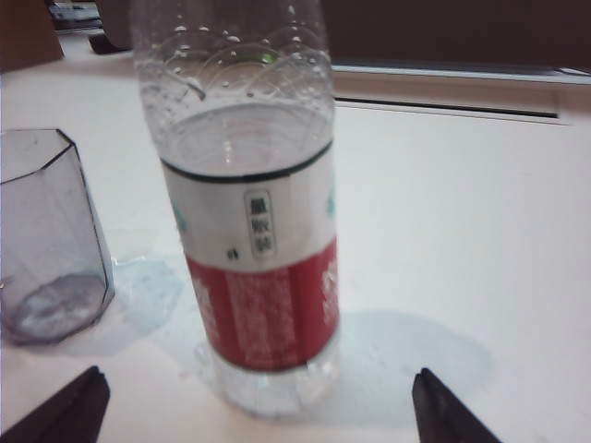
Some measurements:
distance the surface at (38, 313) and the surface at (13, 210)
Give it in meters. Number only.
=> 0.065
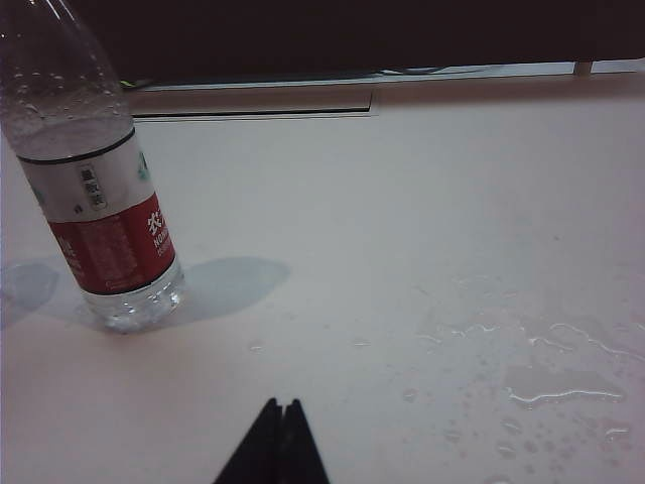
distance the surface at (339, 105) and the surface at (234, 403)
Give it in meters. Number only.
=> 0.501
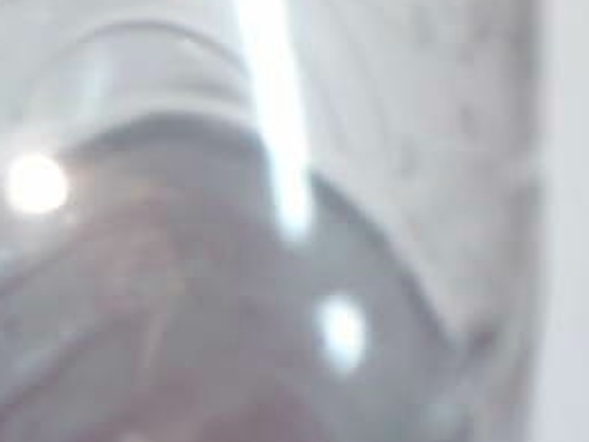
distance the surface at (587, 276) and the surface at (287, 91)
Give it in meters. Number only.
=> 0.125
